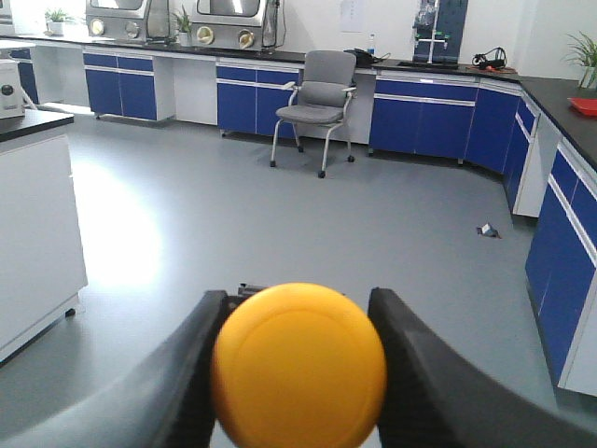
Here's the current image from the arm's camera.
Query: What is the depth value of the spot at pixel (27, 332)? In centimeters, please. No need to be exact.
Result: roughly 161 centimeters
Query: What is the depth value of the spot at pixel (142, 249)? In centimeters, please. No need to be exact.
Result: roughly 234 centimeters
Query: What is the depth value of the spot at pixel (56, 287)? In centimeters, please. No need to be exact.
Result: roughly 171 centimeters
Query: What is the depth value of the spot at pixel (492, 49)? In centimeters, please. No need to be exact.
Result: roughly 409 centimeters
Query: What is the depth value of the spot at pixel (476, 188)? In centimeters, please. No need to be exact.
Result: roughly 339 centimeters
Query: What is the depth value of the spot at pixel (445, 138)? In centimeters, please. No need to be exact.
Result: roughly 382 centimeters
